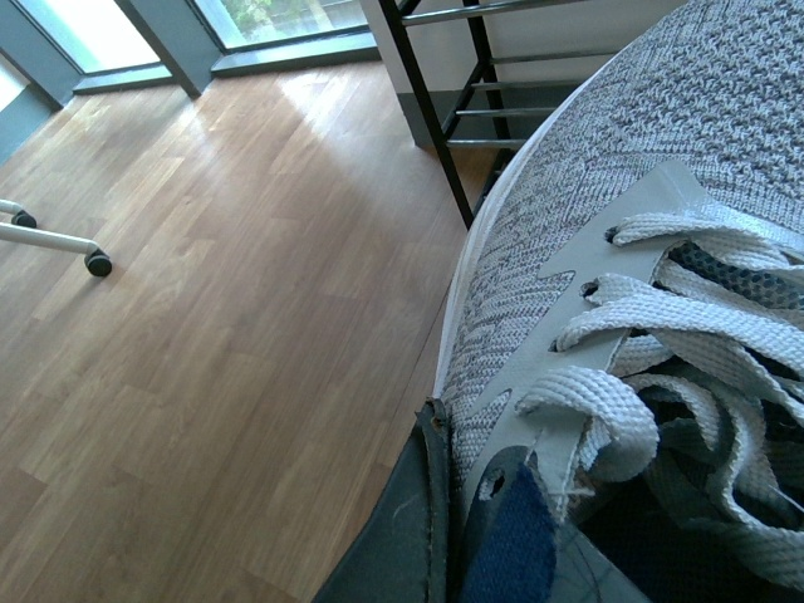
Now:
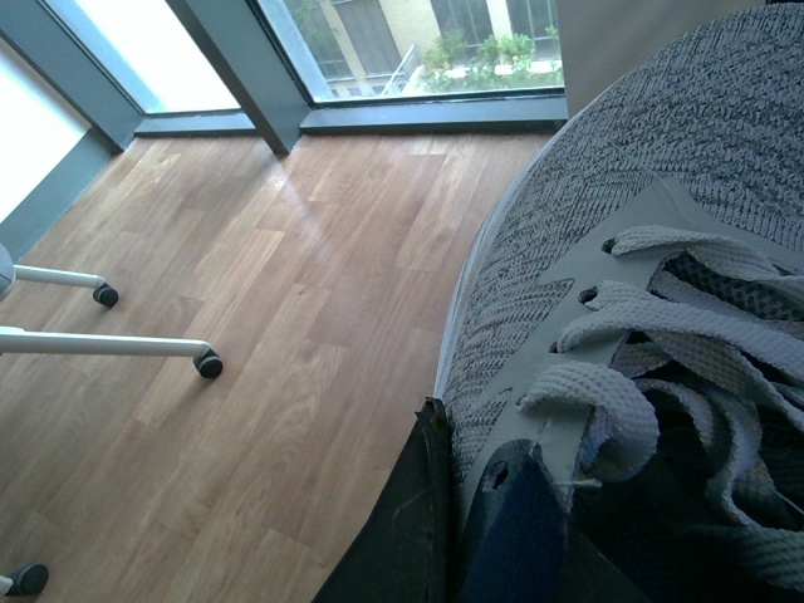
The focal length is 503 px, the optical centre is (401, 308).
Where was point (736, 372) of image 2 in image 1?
on the gripper
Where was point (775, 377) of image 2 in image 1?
on the gripper
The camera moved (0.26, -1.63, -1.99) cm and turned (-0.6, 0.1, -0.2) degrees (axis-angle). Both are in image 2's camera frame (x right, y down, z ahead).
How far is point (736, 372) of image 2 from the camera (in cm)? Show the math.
Match in image 1: it moves with the camera, so can't triangulate
Estimated depth: about 8.3 cm
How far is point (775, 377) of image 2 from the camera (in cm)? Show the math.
Match in image 1: it moves with the camera, so can't triangulate
Estimated depth: about 8.4 cm
